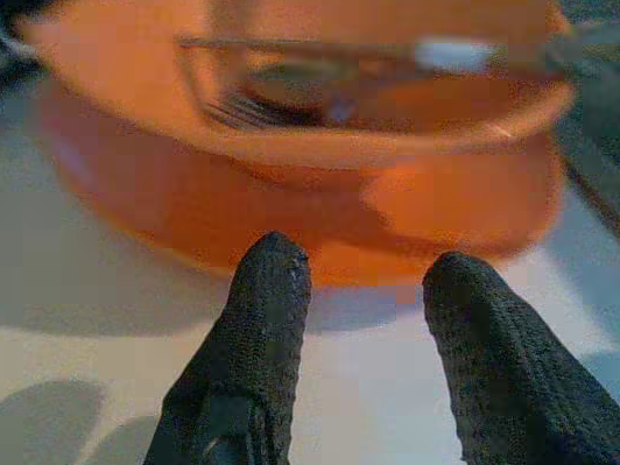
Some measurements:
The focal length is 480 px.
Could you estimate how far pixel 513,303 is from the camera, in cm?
around 7.4 cm
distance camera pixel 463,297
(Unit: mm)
around 82 mm
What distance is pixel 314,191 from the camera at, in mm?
around 193 mm
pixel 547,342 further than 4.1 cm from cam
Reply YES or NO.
YES
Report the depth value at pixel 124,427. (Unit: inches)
around 5.4 in
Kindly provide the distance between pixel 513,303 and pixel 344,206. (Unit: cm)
around 11.8 cm
